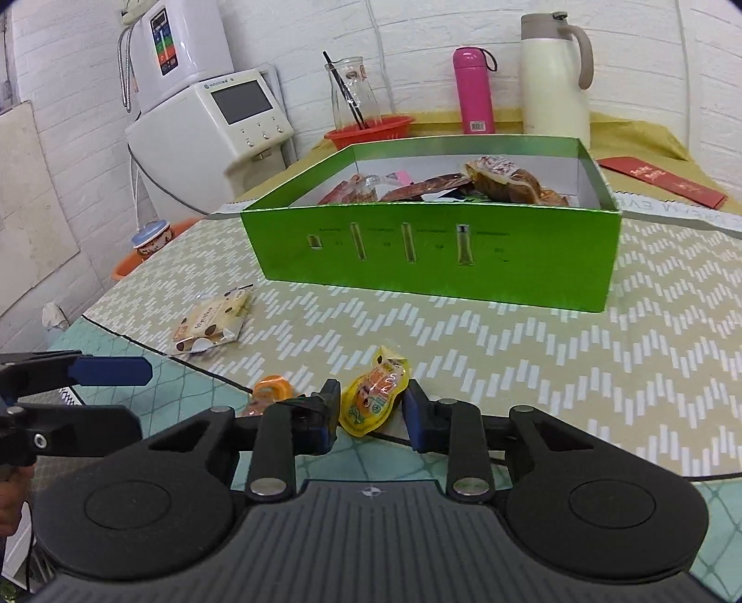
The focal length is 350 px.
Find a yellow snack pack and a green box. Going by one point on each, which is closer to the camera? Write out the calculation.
Yellow snack pack: pixel (374, 394), depth ≈ 13.6 cm
Green box: pixel (436, 251), depth ≈ 21.5 cm
Compare the depths: 13.6 < 21.5
Answer: yellow snack pack
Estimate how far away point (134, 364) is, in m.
0.173
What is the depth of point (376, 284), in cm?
25.5
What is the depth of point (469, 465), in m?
0.063
